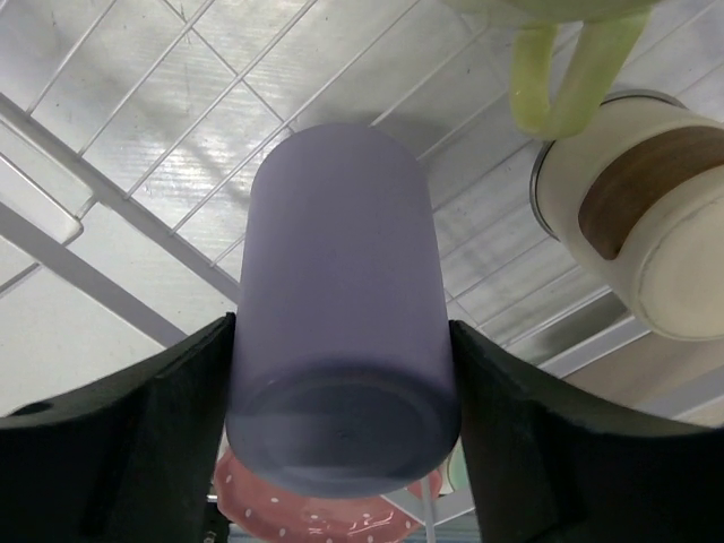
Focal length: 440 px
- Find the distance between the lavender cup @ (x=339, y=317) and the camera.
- approximately 10.7 centimeters
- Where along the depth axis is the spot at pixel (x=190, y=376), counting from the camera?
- approximately 10.8 centimeters
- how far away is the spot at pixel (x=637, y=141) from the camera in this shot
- approximately 15.8 centimeters
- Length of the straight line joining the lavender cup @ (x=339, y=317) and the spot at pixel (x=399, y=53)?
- approximately 17.0 centimeters
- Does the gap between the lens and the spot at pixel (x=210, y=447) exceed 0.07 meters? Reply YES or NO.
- YES
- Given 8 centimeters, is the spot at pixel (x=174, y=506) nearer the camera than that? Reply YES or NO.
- NO
